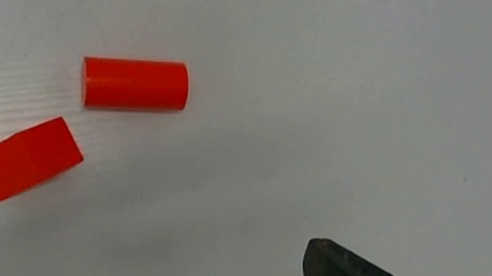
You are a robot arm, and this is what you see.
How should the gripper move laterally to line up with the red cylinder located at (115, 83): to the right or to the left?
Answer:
left
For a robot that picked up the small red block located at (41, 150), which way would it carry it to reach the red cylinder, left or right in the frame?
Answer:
right
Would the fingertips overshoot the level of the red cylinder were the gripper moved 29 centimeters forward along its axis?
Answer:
Yep
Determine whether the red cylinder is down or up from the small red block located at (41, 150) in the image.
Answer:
up
